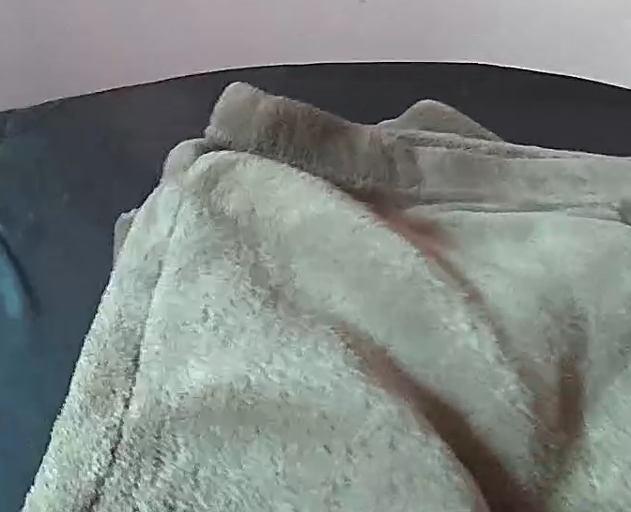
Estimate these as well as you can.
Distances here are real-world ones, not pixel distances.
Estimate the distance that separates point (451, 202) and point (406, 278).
93 mm.
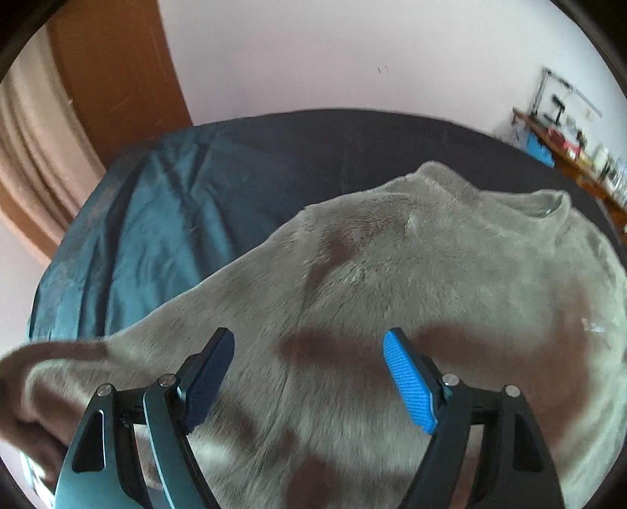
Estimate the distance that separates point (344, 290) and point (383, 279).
29 mm.
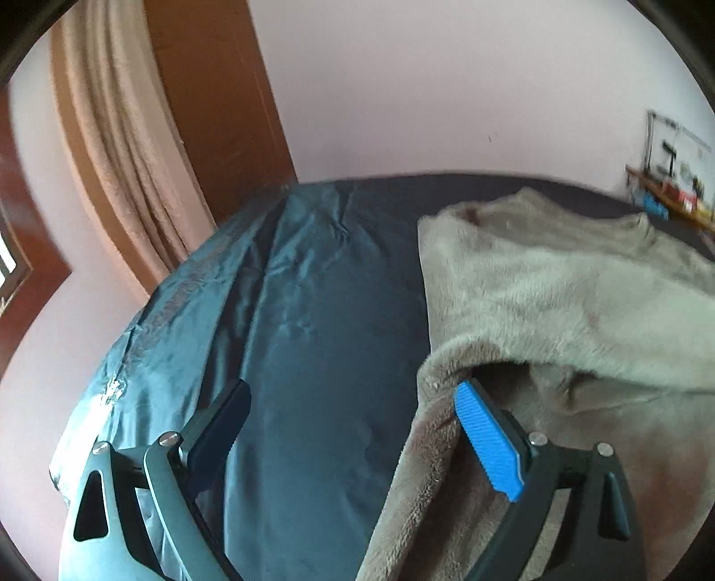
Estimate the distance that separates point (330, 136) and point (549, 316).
1747 mm.
